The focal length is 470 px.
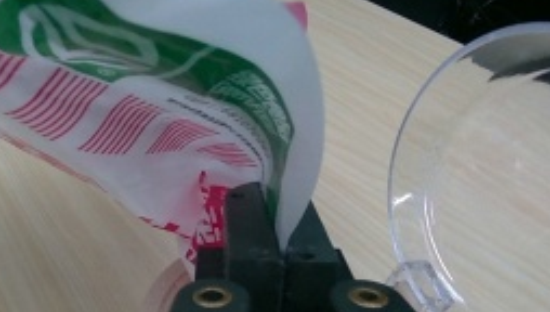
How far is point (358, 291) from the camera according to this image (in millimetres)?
76

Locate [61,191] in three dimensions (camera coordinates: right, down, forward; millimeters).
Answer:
(-142, 24, 298)

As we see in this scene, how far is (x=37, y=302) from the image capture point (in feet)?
0.77

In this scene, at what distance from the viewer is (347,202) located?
0.32m

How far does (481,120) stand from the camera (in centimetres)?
14.9

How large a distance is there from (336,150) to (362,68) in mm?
134

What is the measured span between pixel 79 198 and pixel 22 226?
0.127 ft

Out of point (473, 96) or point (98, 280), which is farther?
point (98, 280)

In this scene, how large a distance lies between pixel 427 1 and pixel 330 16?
1.15m

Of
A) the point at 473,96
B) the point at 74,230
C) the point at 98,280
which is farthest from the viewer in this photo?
the point at 74,230

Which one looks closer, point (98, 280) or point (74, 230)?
point (98, 280)

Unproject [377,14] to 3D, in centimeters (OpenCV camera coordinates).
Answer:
(11.5, -16.1, 56.8)

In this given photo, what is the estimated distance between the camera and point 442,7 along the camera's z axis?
5.254ft

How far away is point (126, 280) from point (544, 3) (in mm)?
1853

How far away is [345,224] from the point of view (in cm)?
30.7

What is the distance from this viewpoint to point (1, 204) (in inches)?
11.15

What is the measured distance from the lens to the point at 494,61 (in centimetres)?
13.5

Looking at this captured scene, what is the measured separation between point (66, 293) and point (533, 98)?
0.753 feet

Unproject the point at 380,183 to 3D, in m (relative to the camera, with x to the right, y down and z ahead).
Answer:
(0.073, 0.020, 0.342)

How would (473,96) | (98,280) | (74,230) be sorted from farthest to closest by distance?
(74,230), (98,280), (473,96)

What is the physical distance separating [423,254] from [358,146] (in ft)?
0.73

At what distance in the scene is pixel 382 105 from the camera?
1.376ft
